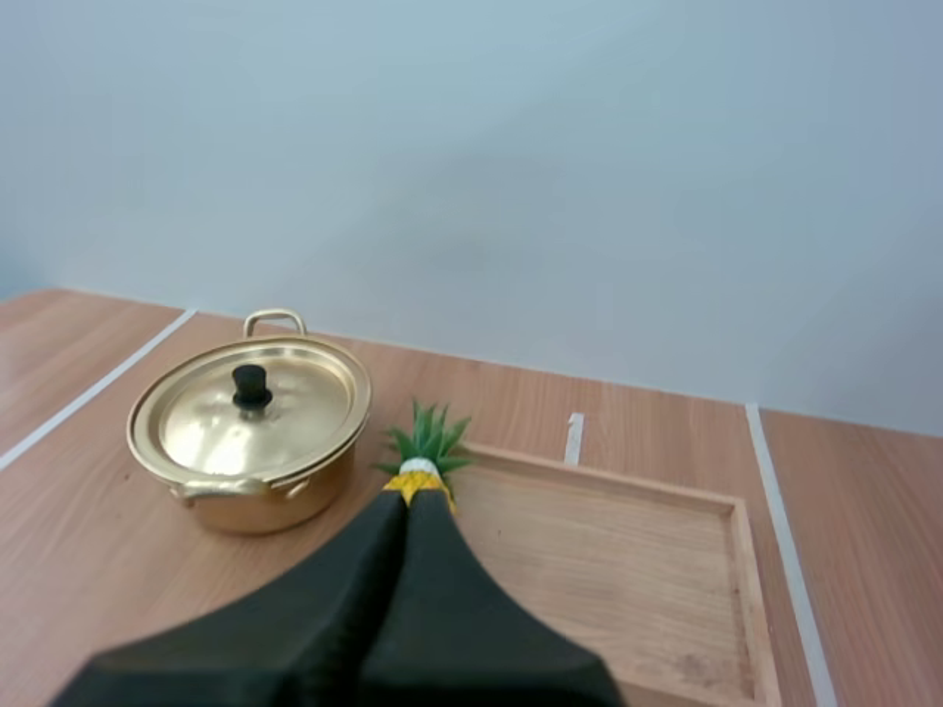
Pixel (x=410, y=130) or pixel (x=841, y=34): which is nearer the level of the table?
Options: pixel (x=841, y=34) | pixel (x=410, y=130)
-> pixel (x=410, y=130)
